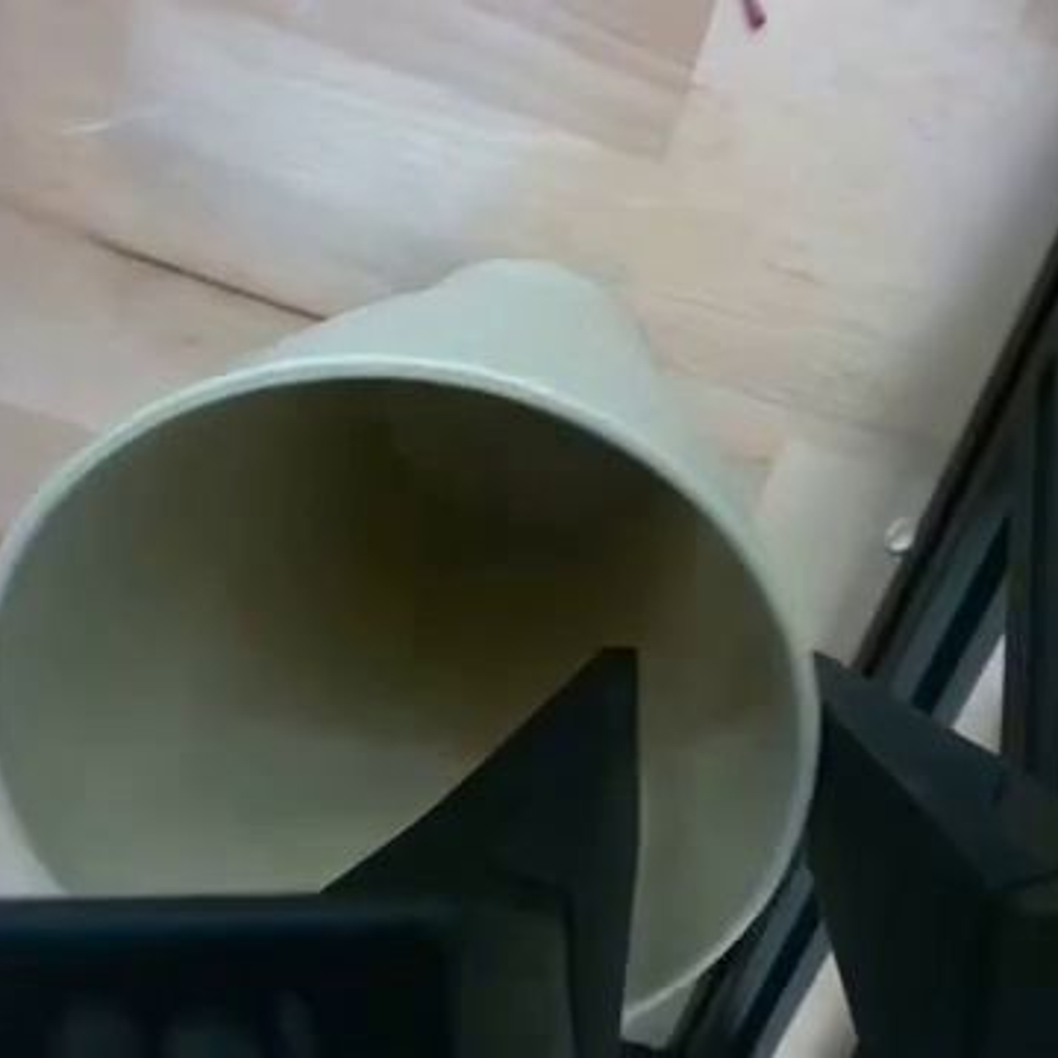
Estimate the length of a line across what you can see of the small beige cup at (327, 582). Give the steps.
True size ≈ 7.0 cm
Edge pixels: (27, 510), (818, 702)
Size in the image = sqrt((818 - 27)^2 + (702 - 510)^2) = 814 px
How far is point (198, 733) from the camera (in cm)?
11.2
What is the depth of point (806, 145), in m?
0.202
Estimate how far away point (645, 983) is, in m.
0.096
